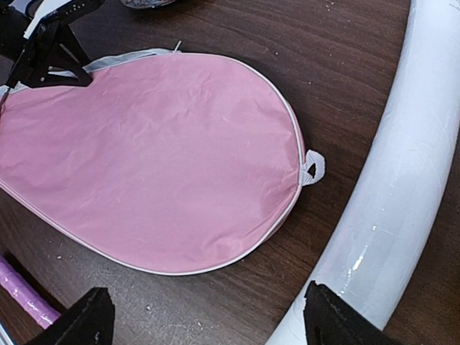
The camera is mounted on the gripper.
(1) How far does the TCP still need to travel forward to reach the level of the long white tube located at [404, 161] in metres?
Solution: 0.081
